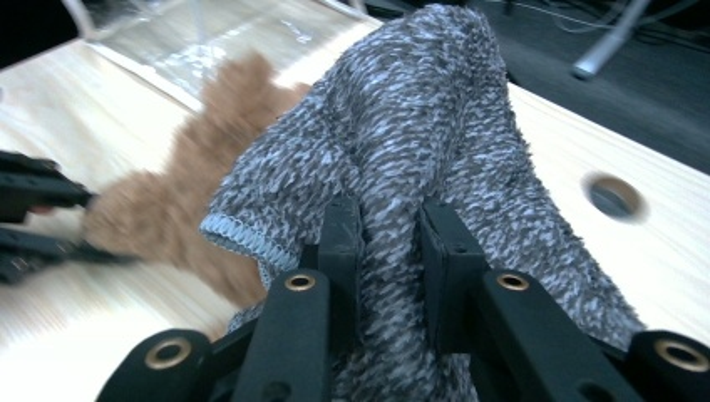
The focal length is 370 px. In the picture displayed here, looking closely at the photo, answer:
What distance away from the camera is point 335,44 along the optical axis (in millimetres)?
424

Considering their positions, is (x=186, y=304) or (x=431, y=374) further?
(x=186, y=304)

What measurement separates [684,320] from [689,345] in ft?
0.910

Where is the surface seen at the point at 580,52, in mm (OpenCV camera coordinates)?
(968, -634, 1548)

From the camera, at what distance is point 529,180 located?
12.8 cm

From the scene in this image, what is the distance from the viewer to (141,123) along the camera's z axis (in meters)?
0.339

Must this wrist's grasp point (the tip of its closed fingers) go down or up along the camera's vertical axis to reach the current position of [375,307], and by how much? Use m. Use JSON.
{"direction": "down", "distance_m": 0.019}

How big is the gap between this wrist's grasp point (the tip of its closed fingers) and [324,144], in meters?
0.031

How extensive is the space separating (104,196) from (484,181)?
0.759 feet

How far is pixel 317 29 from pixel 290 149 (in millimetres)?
376

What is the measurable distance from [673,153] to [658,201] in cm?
125.1

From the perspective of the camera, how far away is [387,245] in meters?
0.090

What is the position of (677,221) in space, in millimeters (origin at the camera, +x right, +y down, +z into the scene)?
(274, 18, 307)

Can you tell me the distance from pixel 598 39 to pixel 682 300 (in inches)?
69.51

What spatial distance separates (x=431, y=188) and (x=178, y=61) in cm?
38.8

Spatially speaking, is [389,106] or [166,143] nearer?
[389,106]

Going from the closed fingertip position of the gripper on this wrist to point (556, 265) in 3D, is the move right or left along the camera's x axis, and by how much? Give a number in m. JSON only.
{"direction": "right", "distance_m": 0.051}

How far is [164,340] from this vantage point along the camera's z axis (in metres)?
0.059

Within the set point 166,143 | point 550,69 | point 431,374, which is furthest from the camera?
point 550,69

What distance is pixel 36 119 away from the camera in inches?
13.20

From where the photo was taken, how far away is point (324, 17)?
45.6 cm

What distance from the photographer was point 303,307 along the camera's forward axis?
6.3 centimetres

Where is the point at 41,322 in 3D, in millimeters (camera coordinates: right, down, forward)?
(-204, 80, 236)

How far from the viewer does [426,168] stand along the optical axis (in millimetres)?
100

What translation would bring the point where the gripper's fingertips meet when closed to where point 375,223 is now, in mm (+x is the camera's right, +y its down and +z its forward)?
(-3, -1, -19)

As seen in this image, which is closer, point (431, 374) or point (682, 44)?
point (431, 374)

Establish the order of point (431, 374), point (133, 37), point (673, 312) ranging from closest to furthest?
point (431, 374)
point (673, 312)
point (133, 37)
